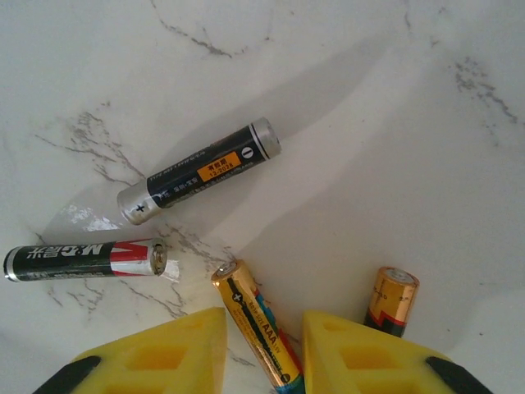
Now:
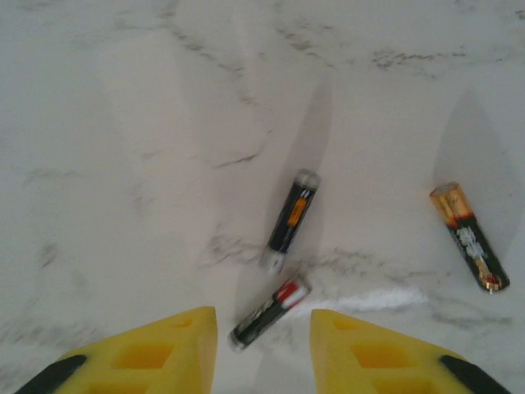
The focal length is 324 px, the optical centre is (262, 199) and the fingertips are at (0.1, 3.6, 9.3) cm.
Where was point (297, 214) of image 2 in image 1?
[215, 171]
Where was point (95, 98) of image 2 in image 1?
out of view
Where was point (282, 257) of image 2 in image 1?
[154, 207]
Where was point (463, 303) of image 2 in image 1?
out of view
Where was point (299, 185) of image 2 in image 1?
[254, 136]
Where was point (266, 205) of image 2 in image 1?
[191, 129]
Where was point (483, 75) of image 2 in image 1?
out of view
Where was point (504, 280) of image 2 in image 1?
out of view
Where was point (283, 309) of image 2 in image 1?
[111, 270]
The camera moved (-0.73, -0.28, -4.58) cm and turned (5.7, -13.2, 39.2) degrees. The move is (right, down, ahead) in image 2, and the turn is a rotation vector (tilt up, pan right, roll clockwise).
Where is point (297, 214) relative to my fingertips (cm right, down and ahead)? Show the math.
In image 1: (215, 171)
Lens distortion: small
Corrected for the turn = (215, 171) rotated by (-5.7, 13.2, -39.2) degrees = (288, 212)
Disparity in x = 288 - 297 = -9 px, too small to triangulate
Depth by eye: about 12.1 cm
Right of the camera = (x - centre x) * depth / focal length = (297 - 262) * 12.1 / 324 = 1.3 cm
Down from the camera = (y - centre y) * depth / focal length = (214 - 199) * 12.1 / 324 = 0.6 cm
Offset = (right, down, depth) - fingertips = (1.3, 0.6, 12.1) - (0.1, 3.6, 9.3) = (1.2, -3.0, 2.8) cm
Between the fingers? no
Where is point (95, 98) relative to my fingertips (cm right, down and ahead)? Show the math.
In image 1: out of view, so can't triangulate
Depth by eye: about 13.3 cm
Right of the camera = (x - centre x) * depth / focal length = (95 - 262) * 13.3 / 324 = -6.9 cm
Down from the camera = (y - centre y) * depth / focal length = (98 - 199) * 13.3 / 324 = -4.1 cm
Offset = (right, down, depth) - fingertips = (-6.9, -4.1, 13.3) - (0.1, 3.6, 9.3) = (-7.0, -7.7, 4.0) cm
Between the fingers? no
